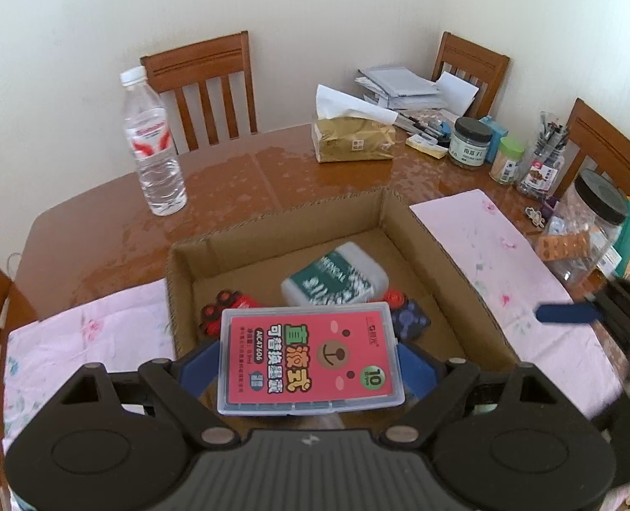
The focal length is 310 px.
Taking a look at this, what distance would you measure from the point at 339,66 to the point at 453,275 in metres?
1.216

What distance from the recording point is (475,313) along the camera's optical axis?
246 mm

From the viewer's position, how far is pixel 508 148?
17.21 inches

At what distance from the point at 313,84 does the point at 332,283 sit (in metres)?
1.173

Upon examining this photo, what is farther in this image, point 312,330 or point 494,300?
point 494,300

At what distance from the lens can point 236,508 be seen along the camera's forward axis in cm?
3.7

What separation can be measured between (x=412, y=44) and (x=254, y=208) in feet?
4.343

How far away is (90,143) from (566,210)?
1.406m

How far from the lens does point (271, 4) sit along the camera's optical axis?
0.866m

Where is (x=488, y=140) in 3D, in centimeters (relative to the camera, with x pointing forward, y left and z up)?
(46.1, -30.4, 20.5)

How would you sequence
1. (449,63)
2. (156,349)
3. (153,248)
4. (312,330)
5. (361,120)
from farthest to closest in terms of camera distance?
1. (449,63)
2. (361,120)
3. (153,248)
4. (156,349)
5. (312,330)

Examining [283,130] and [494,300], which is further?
[283,130]

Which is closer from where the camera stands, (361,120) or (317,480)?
(317,480)

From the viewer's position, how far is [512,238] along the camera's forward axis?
394 millimetres

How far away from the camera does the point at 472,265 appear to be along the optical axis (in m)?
0.363

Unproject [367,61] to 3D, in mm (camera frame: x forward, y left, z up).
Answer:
(1188, -235, 866)

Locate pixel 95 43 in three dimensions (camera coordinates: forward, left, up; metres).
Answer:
(0.681, 0.744, 0.745)

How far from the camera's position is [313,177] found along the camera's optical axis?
48.2 centimetres

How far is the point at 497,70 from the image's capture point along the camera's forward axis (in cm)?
93.0

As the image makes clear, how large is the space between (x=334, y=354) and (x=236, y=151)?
1.616ft

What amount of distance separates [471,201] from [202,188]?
0.428 m

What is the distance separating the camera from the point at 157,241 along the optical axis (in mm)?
397

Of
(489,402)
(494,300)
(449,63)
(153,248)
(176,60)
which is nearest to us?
(489,402)
